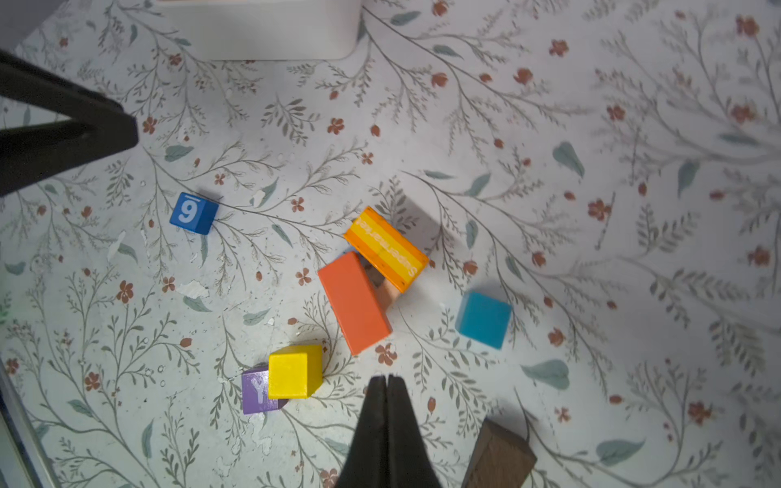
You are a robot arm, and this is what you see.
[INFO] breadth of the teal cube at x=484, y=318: 33mm
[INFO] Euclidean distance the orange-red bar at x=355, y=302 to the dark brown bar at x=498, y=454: 132mm
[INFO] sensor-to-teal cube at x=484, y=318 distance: 186mm
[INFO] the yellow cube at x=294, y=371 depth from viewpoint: 196mm
